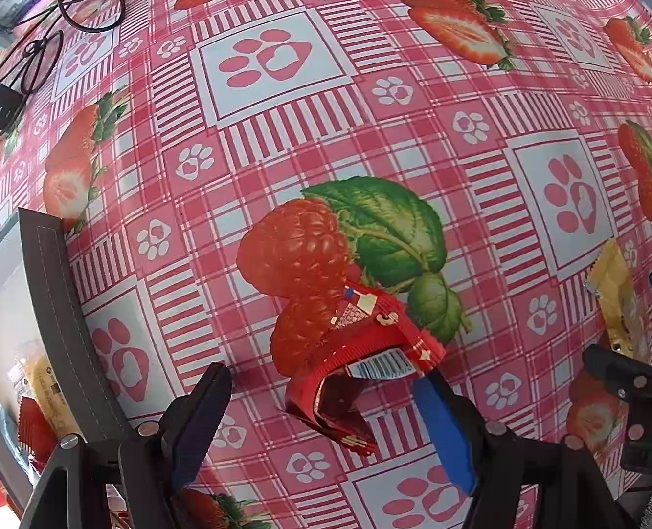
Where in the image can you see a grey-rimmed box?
(50, 299)

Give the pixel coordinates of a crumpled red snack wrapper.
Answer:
(363, 372)

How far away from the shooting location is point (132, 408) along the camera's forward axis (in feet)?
0.396

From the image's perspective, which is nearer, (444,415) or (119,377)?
(444,415)

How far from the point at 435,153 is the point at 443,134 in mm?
12

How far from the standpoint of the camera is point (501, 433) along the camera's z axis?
0.211ft

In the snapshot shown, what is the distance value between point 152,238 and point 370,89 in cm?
12.4

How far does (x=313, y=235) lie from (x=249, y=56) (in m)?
0.106

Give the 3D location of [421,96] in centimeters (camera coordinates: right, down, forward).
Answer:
(4.6, -8.2, 12.5)

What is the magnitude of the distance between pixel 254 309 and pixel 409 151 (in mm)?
96

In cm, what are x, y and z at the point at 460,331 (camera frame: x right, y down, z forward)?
(5.8, 2.8, 11.8)

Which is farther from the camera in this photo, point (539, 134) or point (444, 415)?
point (539, 134)

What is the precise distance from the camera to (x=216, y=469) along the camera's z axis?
116 mm

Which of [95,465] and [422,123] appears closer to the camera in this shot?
[95,465]

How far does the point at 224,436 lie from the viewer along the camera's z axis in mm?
117

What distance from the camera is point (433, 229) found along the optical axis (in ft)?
0.397

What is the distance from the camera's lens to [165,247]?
0.124 meters

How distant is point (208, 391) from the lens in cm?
9.1

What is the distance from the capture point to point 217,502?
0.115 meters
